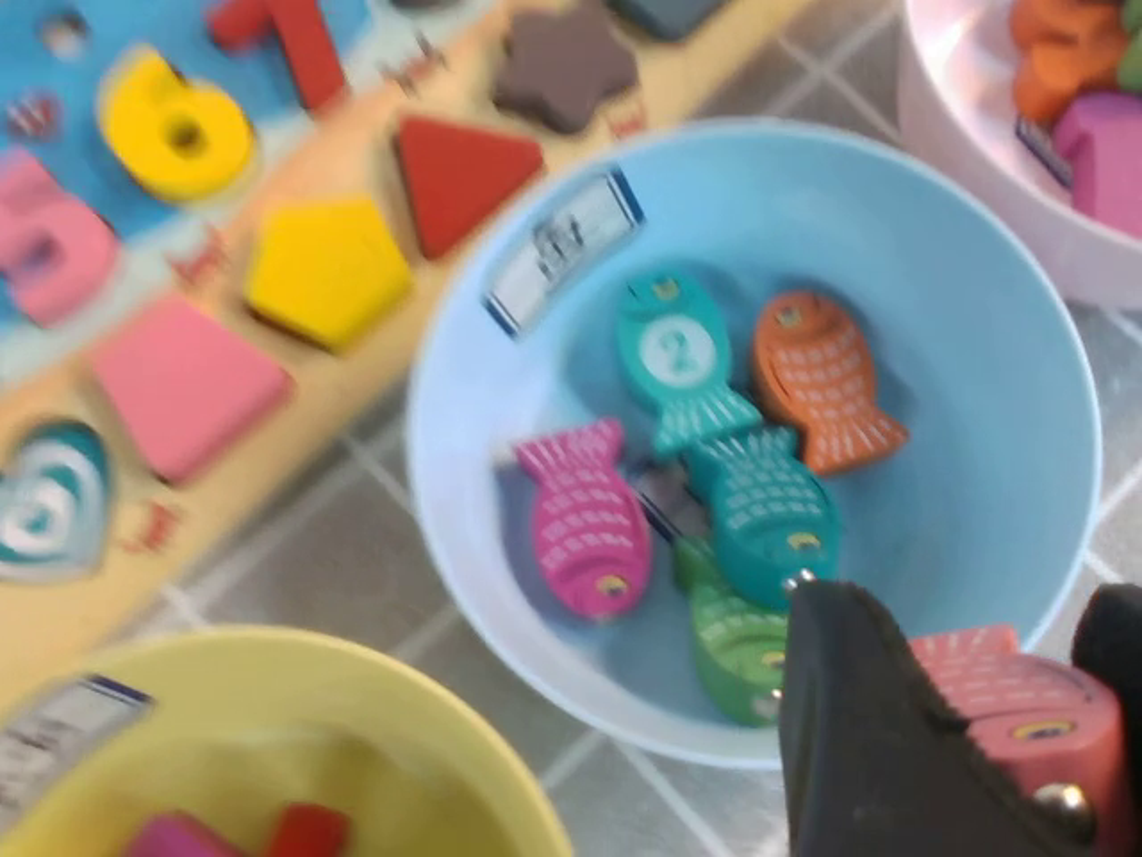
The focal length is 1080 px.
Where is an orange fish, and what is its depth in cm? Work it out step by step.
Position in the image: (825, 379)
Endpoints: (763, 407), (870, 359)
Size in pixels = √((870 - 763)² + (407 - 359)²) = 117 px
True size ≈ 2.6 cm
Distance from the camera = focal length · true size / size in pixels = 1080 · 2.6 / 117 = 24.0 cm
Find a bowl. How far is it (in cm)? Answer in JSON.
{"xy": [1000, 357], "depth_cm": 21.3}
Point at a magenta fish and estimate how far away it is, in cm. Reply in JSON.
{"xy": [587, 522], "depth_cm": 21.9}
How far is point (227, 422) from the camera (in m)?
0.23
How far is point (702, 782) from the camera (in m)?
0.22
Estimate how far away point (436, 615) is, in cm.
22.8
